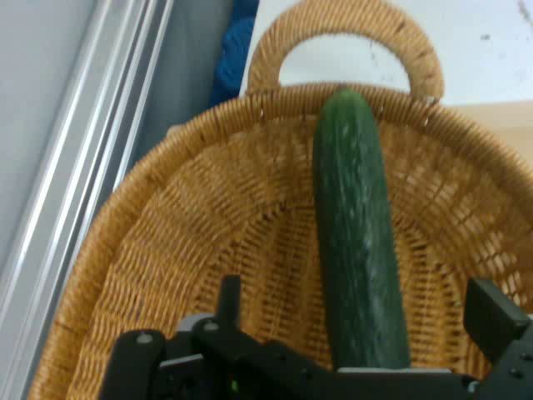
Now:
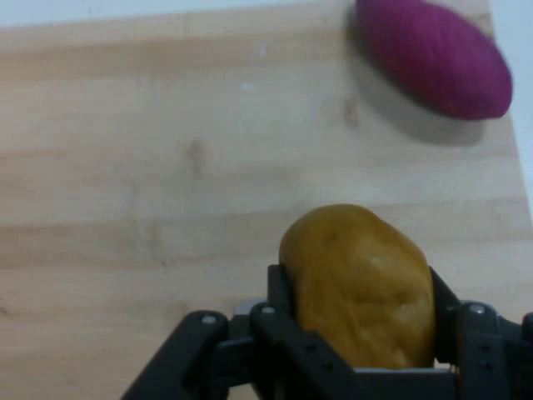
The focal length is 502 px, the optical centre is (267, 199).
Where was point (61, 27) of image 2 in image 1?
out of view
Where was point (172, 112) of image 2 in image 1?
out of view
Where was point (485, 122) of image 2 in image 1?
out of view
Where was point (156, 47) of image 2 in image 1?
out of view
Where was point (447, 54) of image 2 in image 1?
out of view
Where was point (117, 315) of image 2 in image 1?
out of view
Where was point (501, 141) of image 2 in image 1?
out of view
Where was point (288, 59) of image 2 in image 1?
out of view
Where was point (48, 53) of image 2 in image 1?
out of view
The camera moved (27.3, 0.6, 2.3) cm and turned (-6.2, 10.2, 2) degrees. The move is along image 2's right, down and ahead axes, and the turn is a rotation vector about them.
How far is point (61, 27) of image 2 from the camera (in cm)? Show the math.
Same point in image 1: out of view, so can't triangulate
Depth ≈ 34.0 cm
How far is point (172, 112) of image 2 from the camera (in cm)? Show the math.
Same point in image 1: out of view, so can't triangulate
Depth ≈ 31.8 cm
